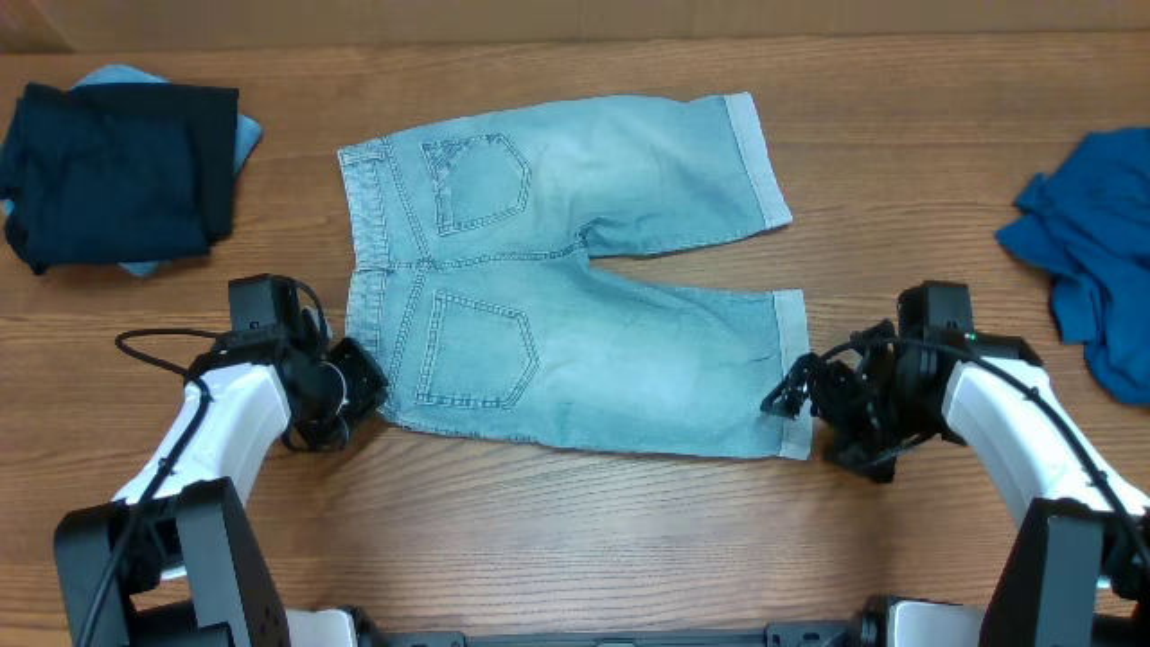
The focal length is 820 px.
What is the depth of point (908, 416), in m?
0.712
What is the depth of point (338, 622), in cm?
66.0
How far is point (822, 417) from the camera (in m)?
0.761
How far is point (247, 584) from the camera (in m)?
0.443
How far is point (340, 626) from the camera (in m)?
0.661
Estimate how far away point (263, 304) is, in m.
0.708
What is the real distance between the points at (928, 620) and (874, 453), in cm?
18.9
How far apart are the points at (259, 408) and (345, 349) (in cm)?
23.4
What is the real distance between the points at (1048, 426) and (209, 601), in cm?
51.0
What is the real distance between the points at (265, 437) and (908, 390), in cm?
49.9
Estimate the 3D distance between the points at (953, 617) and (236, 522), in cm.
48.1
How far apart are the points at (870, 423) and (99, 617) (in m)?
0.612
